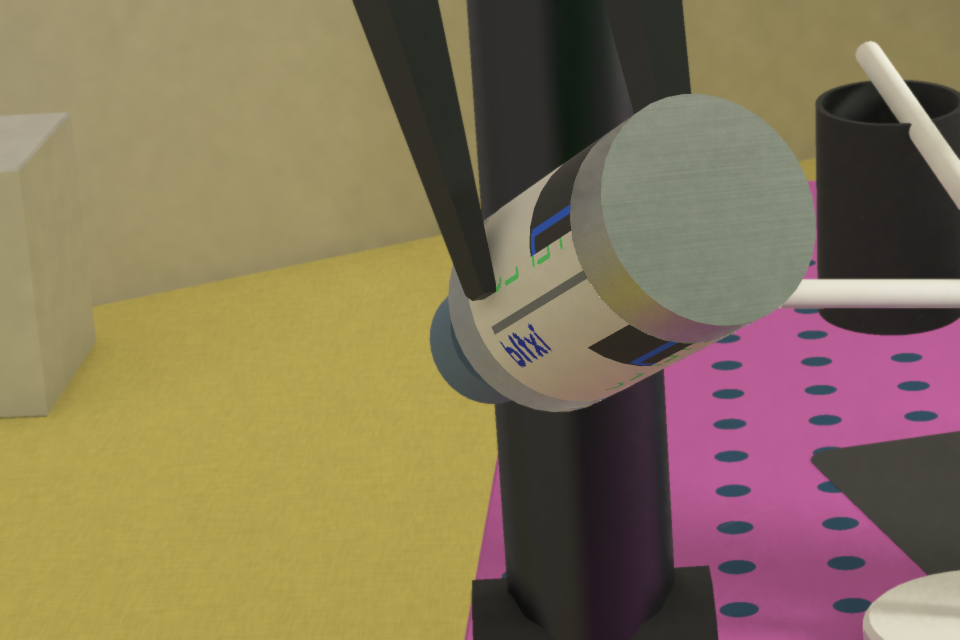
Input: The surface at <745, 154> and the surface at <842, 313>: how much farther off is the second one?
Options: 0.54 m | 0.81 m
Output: 0.81 m
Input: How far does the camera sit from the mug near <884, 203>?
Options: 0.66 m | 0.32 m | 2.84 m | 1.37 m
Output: 1.37 m
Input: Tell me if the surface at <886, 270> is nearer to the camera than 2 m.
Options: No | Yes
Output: Yes
